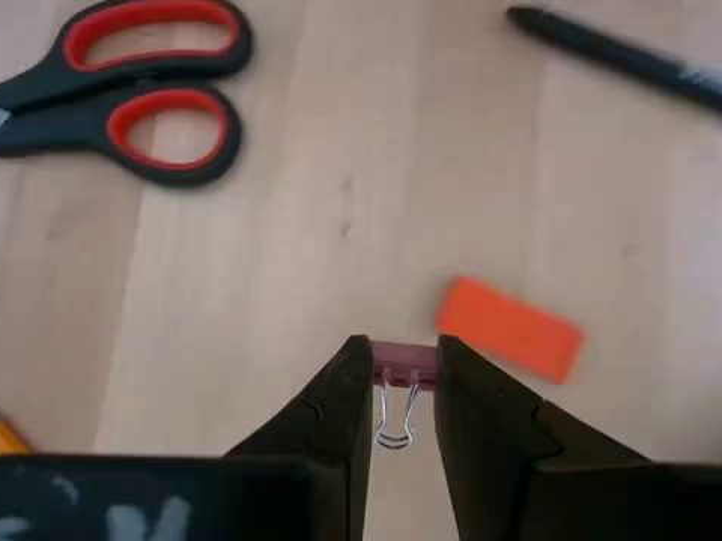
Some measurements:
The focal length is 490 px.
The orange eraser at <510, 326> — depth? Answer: 166 millimetres
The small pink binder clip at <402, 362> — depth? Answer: 103 millimetres
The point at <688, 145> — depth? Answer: 183 millimetres
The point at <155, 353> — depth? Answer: 167 millimetres
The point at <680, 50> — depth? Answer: 188 millimetres
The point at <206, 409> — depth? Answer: 165 millimetres
